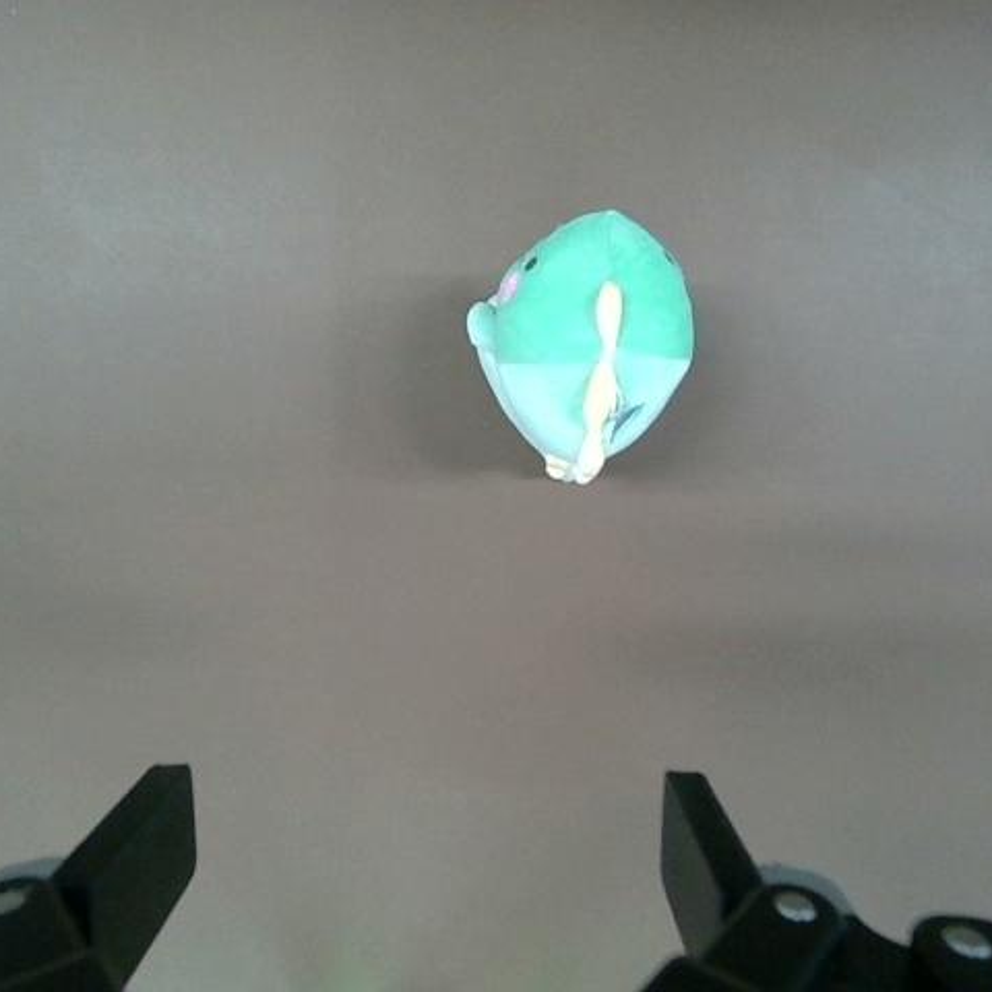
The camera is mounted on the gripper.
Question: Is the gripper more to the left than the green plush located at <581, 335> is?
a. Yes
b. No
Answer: a

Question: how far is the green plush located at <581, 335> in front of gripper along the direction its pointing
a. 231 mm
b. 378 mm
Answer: a

